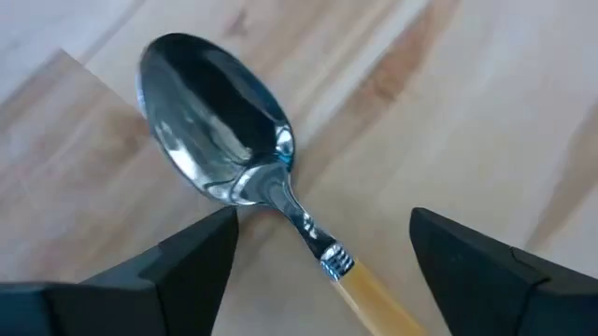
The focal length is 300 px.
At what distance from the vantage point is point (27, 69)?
0.331 feet

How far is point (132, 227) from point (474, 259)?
10.6 cm

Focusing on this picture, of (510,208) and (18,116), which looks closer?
(18,116)

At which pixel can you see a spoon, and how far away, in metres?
[220,132], 0.099 metres

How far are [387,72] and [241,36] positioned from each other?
0.198 feet

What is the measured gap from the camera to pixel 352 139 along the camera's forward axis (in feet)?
0.398

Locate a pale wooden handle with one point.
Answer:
[364,289]

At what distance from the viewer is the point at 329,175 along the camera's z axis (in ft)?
0.390

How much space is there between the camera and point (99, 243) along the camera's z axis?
103 millimetres

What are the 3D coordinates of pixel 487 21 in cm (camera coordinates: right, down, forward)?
(8.4, -6.8, 13.6)

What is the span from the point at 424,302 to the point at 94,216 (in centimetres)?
13.0

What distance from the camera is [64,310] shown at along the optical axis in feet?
0.122

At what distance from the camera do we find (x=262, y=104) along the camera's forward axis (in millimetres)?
103

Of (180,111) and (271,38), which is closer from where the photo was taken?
(180,111)

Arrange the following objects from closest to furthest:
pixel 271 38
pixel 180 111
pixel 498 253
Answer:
pixel 498 253
pixel 180 111
pixel 271 38

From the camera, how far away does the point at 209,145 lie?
0.098m

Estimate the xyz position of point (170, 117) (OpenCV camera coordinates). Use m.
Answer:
(-0.041, -0.017, 0.095)

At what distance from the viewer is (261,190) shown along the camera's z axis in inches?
4.02

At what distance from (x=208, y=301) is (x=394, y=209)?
0.257ft
